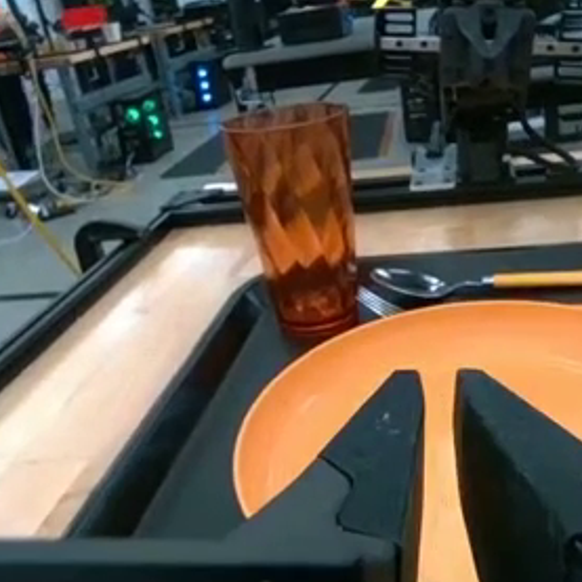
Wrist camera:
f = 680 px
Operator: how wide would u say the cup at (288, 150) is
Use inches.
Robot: 3 in
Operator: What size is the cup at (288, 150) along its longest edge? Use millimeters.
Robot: 168 mm
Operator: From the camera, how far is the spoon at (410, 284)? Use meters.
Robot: 0.54 m
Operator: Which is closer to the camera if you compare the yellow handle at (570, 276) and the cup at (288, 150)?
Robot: the cup
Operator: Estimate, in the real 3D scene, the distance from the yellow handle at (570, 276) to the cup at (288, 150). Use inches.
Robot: 9 in
